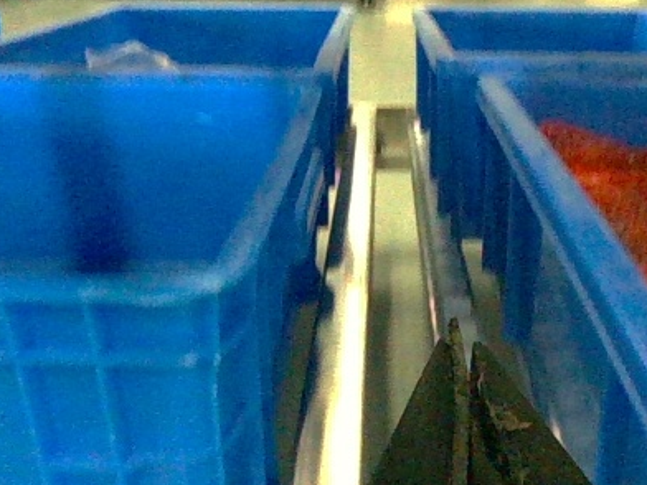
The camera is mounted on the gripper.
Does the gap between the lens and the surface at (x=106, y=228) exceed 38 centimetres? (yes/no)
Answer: Yes.
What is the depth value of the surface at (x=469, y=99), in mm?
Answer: Roughly 535 millimetres from the viewpoint.
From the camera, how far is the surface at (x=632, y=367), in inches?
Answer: Close to 7.3 inches.
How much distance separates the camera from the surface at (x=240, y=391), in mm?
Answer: It's 264 millimetres away.
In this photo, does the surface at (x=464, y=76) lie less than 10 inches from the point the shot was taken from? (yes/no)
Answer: No.
